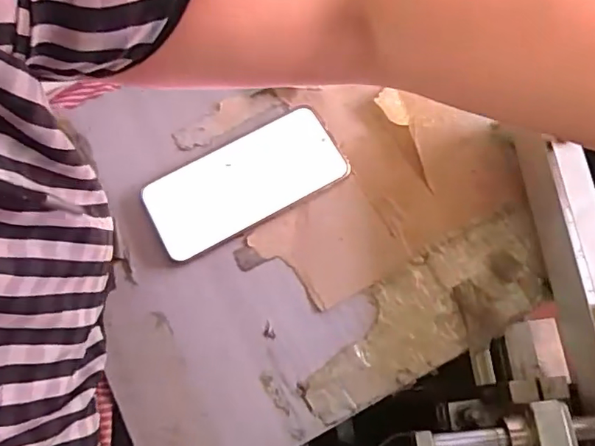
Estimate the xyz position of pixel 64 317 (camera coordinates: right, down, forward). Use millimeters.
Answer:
(-117, 48, 272)

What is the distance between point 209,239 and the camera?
407 mm

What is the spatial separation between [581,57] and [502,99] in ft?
0.121

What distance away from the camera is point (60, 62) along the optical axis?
20.2 centimetres

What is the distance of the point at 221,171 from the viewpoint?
427mm

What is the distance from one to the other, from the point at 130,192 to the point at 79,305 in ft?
0.527

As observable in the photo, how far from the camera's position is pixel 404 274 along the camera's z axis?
403 mm

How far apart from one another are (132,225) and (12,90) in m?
0.236

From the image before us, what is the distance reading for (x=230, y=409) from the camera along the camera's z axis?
37.9 centimetres

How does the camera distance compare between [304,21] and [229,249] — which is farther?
[229,249]

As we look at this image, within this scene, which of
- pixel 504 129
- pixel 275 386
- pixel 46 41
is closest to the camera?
pixel 46 41

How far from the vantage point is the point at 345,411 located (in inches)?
14.76

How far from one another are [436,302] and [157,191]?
23.2cm

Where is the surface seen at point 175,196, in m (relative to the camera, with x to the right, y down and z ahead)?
(-0.096, -0.021, 0.423)

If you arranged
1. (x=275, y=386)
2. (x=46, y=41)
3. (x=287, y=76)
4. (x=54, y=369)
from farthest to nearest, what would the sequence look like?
1. (x=275, y=386)
2. (x=54, y=369)
3. (x=287, y=76)
4. (x=46, y=41)

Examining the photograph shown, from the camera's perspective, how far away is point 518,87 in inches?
8.39

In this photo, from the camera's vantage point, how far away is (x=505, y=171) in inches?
16.79

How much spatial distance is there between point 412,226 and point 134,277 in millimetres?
217

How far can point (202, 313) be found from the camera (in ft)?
1.319

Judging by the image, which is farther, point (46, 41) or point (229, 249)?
point (229, 249)

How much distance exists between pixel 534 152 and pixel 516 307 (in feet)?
0.411

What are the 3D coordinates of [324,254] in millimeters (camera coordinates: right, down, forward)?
(21, 24, 411)
